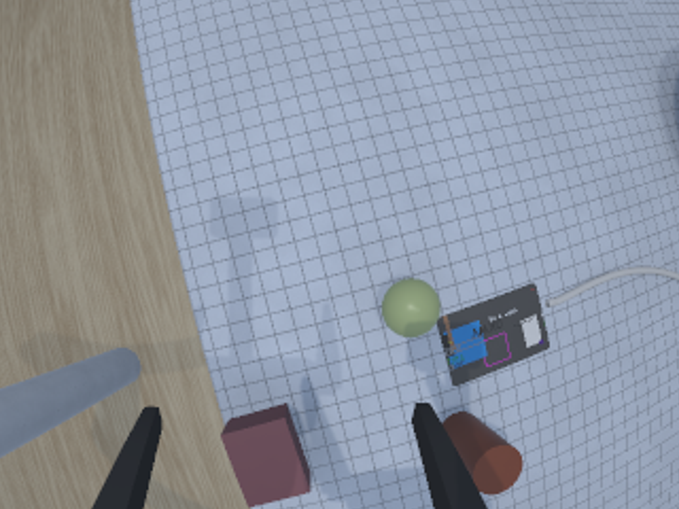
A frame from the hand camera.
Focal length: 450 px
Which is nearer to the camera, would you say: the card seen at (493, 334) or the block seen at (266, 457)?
the block
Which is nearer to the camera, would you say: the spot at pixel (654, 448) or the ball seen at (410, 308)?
the ball seen at (410, 308)
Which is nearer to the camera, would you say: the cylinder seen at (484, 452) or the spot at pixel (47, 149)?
the cylinder seen at (484, 452)
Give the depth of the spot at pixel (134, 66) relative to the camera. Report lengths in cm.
It's about 100.0 cm away.
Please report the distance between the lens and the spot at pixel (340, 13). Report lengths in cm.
33.0 cm.
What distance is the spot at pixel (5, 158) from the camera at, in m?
0.958 m, roughly.
